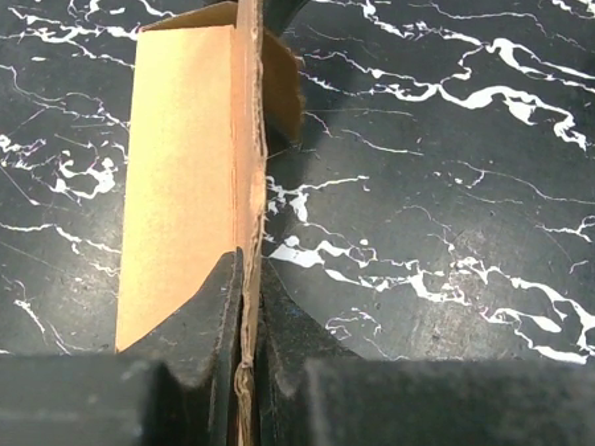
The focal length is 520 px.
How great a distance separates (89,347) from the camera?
0.294 m

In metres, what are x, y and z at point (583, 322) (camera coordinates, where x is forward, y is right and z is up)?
(0.306, 0.160, -0.055)

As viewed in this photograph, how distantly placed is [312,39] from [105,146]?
165mm

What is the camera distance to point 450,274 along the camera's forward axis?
12.33 inches

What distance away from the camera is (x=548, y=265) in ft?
1.037

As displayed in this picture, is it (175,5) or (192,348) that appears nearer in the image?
(192,348)

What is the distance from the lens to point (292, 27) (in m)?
0.373

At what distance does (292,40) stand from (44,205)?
0.676ft

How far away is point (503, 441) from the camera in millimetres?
32

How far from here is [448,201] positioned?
1.078 feet

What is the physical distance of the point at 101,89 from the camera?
0.353 metres

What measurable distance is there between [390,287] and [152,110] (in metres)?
0.168

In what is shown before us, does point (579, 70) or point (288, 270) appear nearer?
point (288, 270)

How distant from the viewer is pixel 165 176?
0.225 meters

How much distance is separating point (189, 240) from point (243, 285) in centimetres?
10.1

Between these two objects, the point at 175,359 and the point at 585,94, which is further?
the point at 585,94

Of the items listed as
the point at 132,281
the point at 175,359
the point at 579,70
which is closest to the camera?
the point at 175,359

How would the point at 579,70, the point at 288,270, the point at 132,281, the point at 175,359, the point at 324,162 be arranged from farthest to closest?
the point at 579,70, the point at 324,162, the point at 288,270, the point at 132,281, the point at 175,359

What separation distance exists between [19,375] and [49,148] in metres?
0.345

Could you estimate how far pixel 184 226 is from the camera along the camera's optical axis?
21.7cm

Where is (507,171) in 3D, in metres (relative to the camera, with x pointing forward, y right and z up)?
(0.337, 0.131, 0.033)

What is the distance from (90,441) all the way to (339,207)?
300mm

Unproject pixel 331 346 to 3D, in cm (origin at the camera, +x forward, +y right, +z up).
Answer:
(8.7, 0.5, -2.0)
